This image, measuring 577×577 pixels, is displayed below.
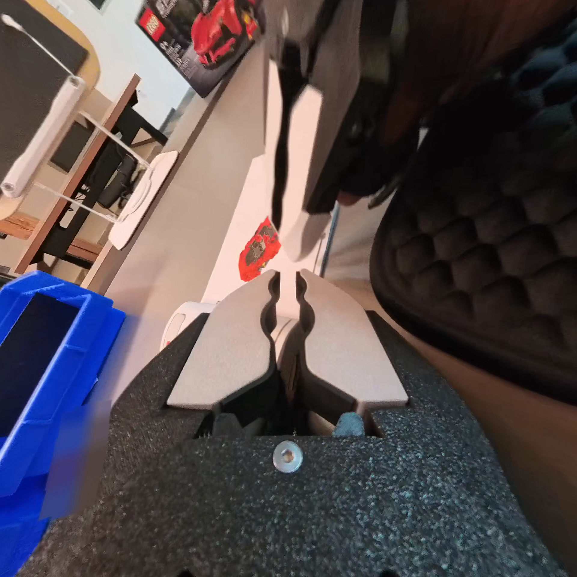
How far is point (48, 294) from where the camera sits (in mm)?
357

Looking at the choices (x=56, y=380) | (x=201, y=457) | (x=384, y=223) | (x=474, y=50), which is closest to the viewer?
(x=201, y=457)

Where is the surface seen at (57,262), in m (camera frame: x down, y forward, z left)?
(-0.370, 3.443, 3.289)

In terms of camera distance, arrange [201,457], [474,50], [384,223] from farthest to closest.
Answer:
[384,223] > [474,50] > [201,457]

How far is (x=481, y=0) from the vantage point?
7.3 centimetres

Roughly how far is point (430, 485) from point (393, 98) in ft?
0.378

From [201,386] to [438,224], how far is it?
0.117m

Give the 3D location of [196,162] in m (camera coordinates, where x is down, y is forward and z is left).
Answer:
(-0.207, 0.397, 0.152)

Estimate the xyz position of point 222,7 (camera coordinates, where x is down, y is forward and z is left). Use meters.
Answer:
(-0.468, 0.403, 0.110)

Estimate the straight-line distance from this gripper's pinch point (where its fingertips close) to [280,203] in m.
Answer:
0.044

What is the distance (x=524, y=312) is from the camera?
84mm

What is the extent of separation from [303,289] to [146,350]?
0.766ft

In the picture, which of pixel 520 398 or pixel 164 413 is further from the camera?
pixel 520 398

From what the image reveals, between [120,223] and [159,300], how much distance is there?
0.349 metres

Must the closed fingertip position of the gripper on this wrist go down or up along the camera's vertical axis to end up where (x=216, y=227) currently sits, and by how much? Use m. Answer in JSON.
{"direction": "up", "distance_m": 0.061}

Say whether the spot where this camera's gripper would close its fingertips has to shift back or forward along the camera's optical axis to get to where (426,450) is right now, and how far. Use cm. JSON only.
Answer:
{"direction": "back", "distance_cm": 9.0}

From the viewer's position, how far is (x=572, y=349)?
0.244 ft

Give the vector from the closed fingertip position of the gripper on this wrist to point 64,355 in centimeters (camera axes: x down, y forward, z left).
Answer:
(8.3, 12.2, 24.7)

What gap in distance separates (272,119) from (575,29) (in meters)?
0.137

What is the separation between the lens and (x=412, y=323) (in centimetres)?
10.8

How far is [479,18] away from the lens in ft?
0.248

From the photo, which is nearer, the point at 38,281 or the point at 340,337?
the point at 340,337

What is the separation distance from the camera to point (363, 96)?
0.219 feet

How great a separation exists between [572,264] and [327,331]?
84 millimetres

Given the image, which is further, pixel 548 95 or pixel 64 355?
pixel 64 355

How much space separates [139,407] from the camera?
6.3 cm

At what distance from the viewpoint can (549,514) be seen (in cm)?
7.6
